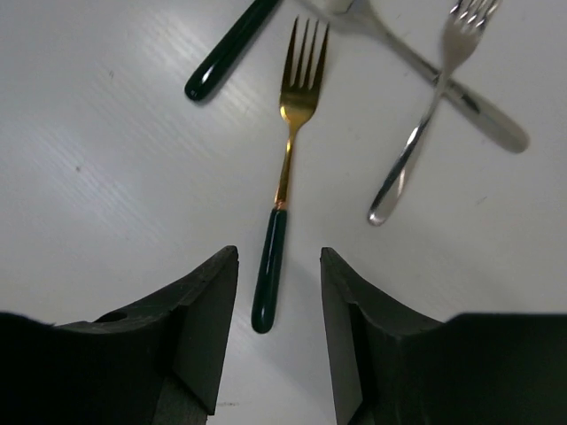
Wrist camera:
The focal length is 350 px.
> How far is the dark-handled utensil seen at column 226, row 53 located from the teal handle seen at column 271, row 257?
12.4 cm
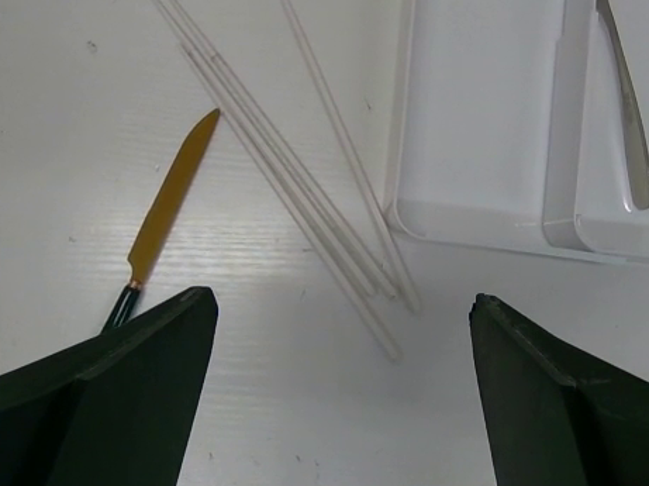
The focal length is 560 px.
> How far is the silver fork seen at column 622, row 83 located from pixel column 24, row 275?
38.2 cm
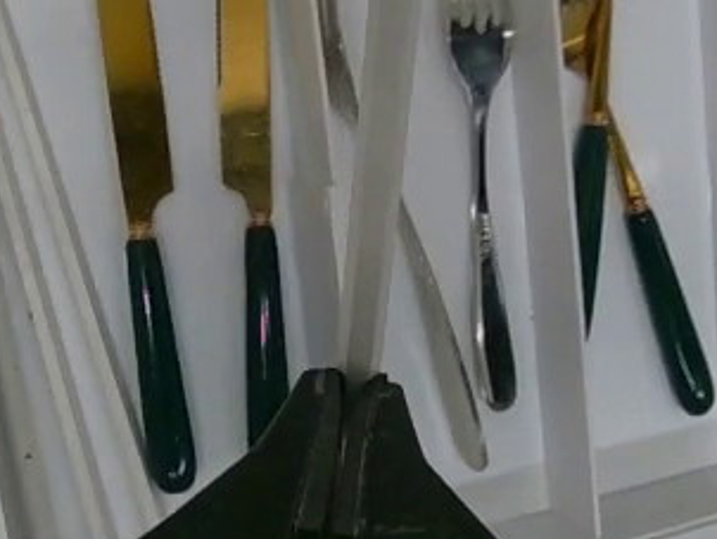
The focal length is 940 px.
> How far is pixel column 689, row 188 located from the silver fork seen at column 476, row 74?
10.0 cm
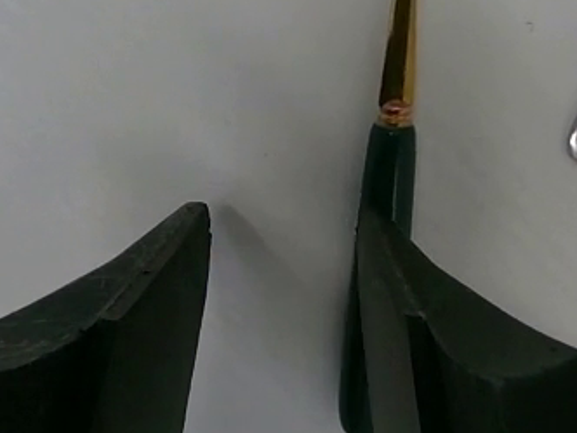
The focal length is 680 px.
> How far is the table seen at column 277, row 242 located from pixel column 376, row 63?
4.8 cm
